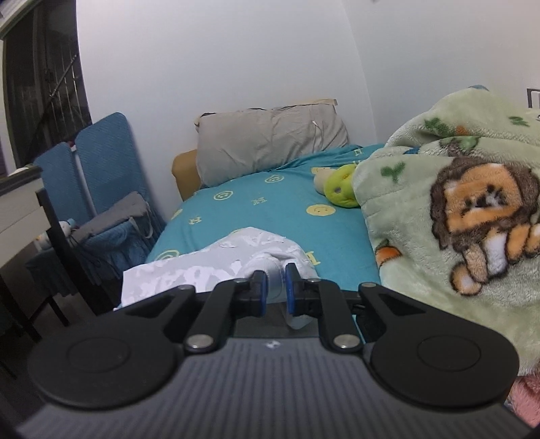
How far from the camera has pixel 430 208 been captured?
0.28 m

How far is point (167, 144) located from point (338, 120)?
847 millimetres

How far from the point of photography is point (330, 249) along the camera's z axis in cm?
43.4

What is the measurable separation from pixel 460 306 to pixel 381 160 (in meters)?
0.27

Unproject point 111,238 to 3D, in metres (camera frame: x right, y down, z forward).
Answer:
(-0.646, 0.117, 0.840)

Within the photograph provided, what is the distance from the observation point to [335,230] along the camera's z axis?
496 millimetres

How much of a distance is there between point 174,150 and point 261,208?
0.75 m

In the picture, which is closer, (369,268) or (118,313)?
(118,313)

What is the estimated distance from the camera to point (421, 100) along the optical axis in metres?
0.85

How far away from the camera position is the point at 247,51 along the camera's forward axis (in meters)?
1.08

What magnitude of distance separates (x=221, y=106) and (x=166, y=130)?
31.1 centimetres

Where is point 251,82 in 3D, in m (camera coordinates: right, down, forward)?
(-0.115, -0.630, 1.136)

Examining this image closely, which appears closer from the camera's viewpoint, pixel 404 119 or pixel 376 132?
pixel 404 119

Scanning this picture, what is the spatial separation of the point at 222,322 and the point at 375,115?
1429 mm

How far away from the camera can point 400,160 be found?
1.182 feet

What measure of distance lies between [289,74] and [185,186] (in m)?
0.76

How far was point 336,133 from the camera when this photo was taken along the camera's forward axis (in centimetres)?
102.9

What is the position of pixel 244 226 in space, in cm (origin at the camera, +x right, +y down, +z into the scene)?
(-7.5, 4.3, 61.4)

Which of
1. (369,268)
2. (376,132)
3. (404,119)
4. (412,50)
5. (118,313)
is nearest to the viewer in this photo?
(118,313)

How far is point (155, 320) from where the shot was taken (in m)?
0.06

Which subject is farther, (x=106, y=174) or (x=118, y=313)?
(x=106, y=174)

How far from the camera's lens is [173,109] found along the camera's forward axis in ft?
3.70

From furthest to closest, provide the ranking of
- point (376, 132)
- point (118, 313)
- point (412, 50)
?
point (376, 132), point (412, 50), point (118, 313)
